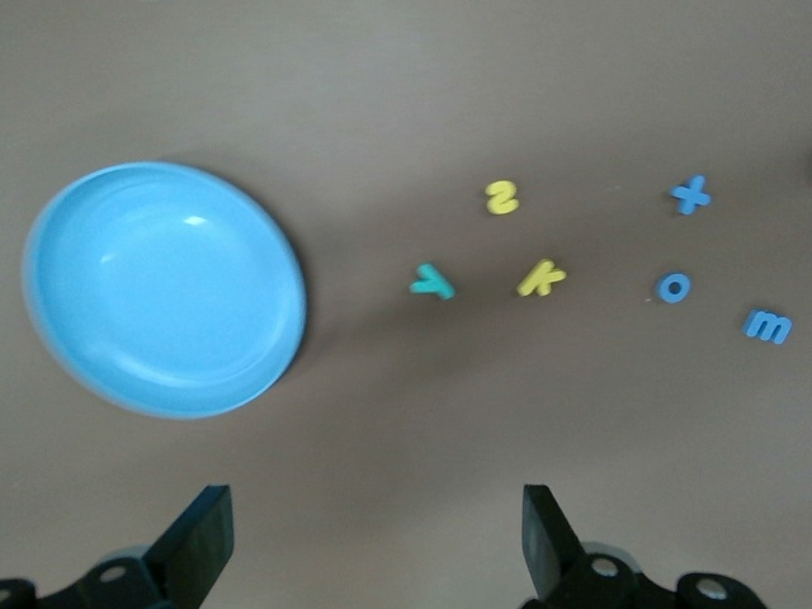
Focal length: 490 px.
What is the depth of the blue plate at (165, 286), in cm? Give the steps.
Physical size ~ 19.9 cm
Edges: (65, 190), (264, 389)
Apparent size = sqrt((264 - 65)**2 + (389 - 190)**2) = 281 px
Distance from the camera = focal length * physical size / apparent size = 490 * 19.9 / 281 = 34.7 cm
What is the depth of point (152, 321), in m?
0.385
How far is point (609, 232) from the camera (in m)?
0.390
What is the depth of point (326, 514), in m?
0.459
